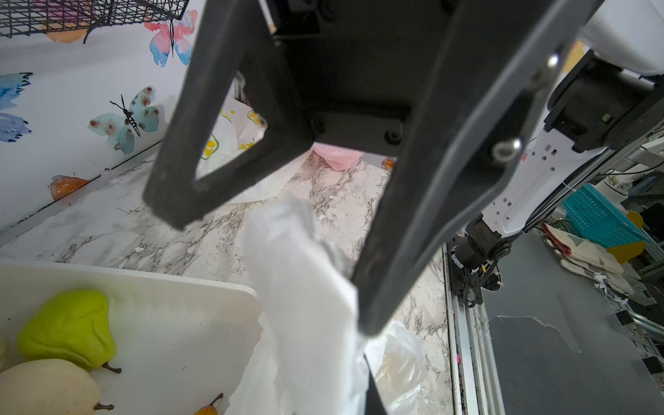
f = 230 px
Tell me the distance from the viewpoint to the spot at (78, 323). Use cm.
Close to 26 centimeters.

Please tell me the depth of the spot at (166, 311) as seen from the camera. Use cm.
That's 33 centimeters.

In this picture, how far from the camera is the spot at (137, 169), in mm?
The spot at (137, 169) sits about 482 millimeters away.

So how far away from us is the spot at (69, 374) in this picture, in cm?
Around 23 centimeters.

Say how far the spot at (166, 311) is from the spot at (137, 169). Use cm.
Looks like 31 centimeters.

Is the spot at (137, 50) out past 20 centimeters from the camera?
yes

